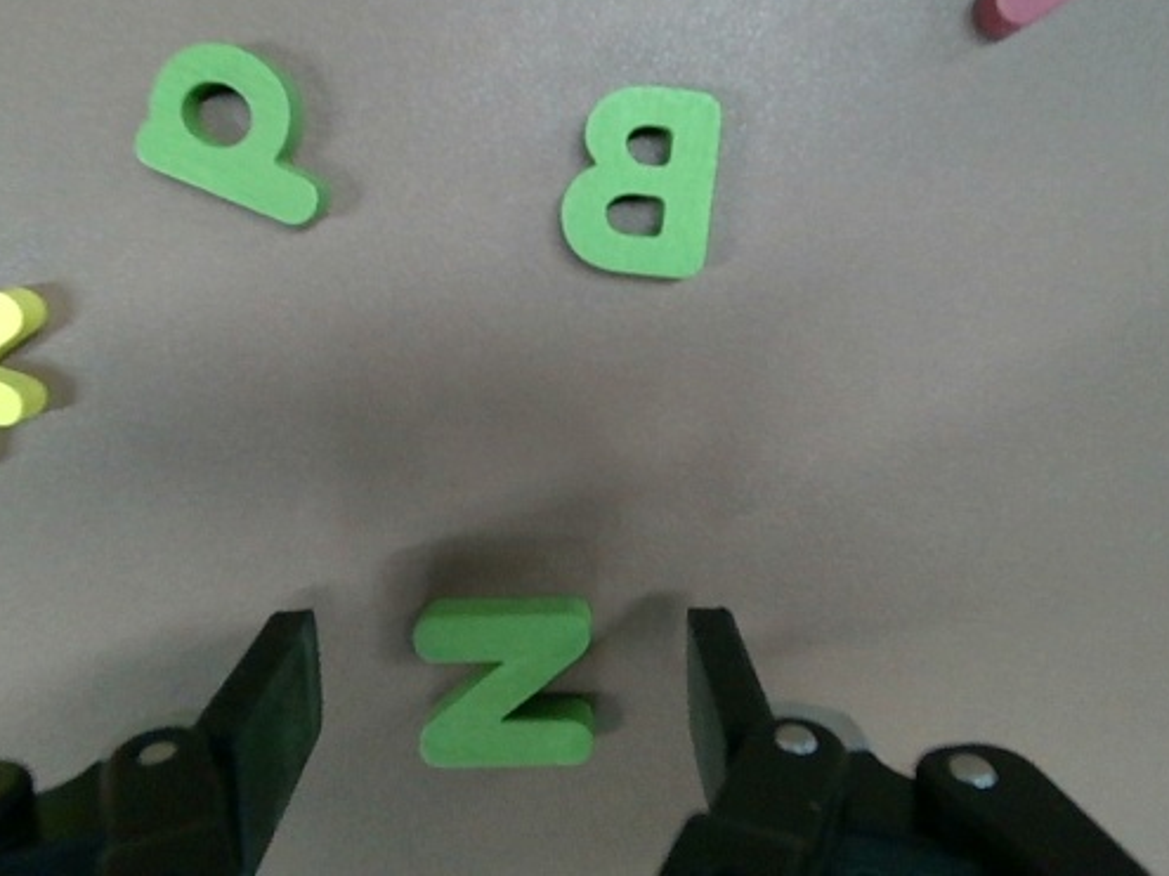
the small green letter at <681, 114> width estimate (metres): 0.021
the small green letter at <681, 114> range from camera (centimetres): 14.9
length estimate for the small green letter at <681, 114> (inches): 1.2
